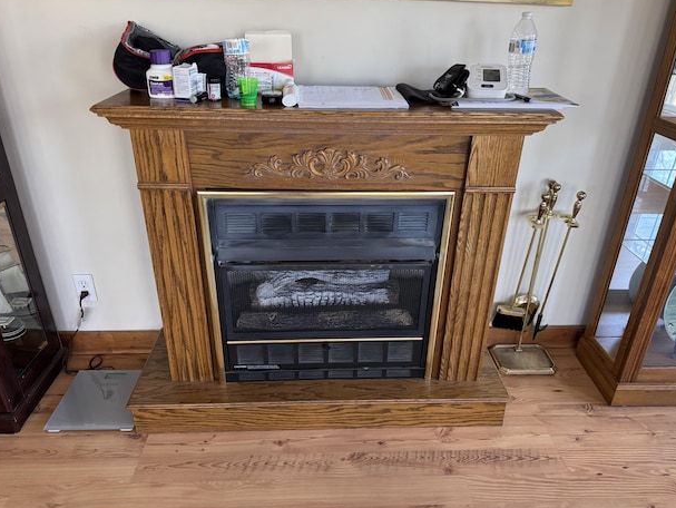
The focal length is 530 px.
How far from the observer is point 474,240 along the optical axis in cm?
154

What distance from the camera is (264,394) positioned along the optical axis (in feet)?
5.56

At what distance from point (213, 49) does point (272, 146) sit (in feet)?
1.02

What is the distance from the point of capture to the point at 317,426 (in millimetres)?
1715

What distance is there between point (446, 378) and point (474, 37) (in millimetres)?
1082

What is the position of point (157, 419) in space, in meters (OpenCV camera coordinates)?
(-0.57, 0.52, 1.67)

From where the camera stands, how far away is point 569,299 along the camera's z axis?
2.03 metres

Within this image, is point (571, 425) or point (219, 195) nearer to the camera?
point (219, 195)

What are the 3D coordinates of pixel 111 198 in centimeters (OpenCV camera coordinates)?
(-75, -18, 176)

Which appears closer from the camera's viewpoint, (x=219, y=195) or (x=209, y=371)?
(x=219, y=195)

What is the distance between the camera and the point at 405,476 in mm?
1562

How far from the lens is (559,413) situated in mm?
1795

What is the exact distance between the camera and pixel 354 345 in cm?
172

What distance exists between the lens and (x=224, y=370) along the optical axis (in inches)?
67.7

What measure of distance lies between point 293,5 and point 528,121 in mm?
731

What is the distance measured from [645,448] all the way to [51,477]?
182 centimetres

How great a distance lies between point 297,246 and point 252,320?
0.31 meters

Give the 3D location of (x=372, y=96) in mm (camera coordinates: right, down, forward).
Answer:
(93, -424, 1414)

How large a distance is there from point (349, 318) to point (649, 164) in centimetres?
109

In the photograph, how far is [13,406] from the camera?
66.0 inches
